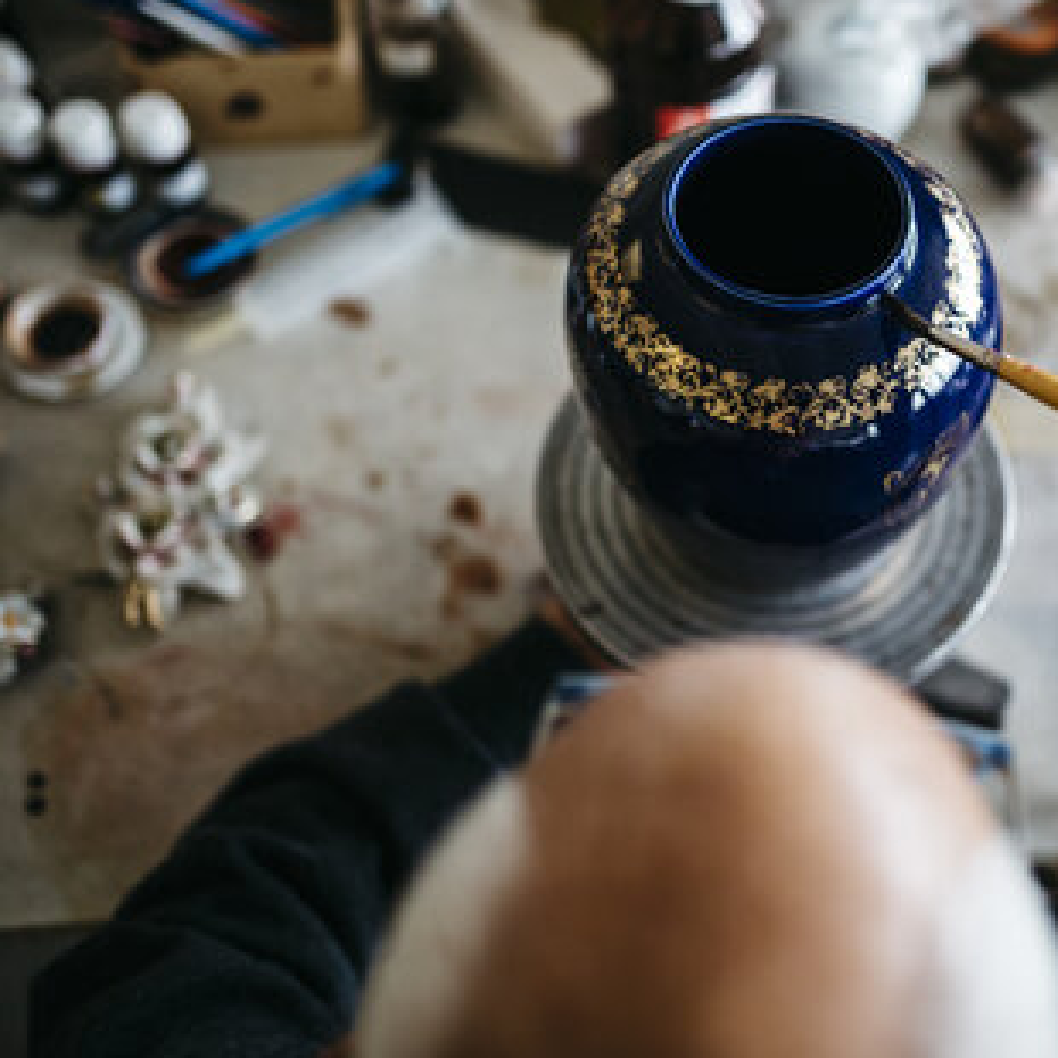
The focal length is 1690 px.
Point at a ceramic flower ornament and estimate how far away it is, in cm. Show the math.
Position in the image: (179, 506)
Edges: (155, 629), (203, 387)
Size in the image = √((203 − 155)² + (629 − 387)²) = 247 px
Real size ≈ 11.3 cm
Depth = focal length × real size ÷ size in the image = 1690 × 11.3 ÷ 247 = 77.3 cm
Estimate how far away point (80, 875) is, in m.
0.711
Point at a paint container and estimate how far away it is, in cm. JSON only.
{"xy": [69, 339], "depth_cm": 82.2}
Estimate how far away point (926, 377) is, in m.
0.584
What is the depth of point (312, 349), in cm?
85.1
